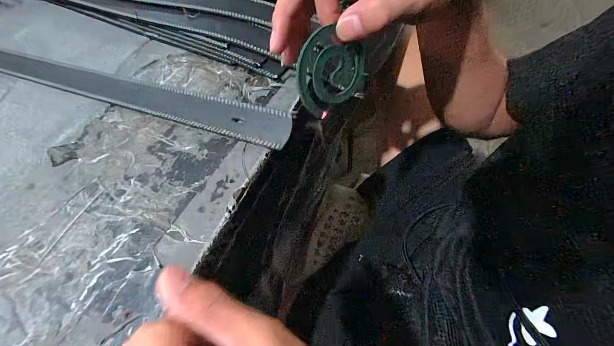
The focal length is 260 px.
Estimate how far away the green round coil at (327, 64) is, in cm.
19.4
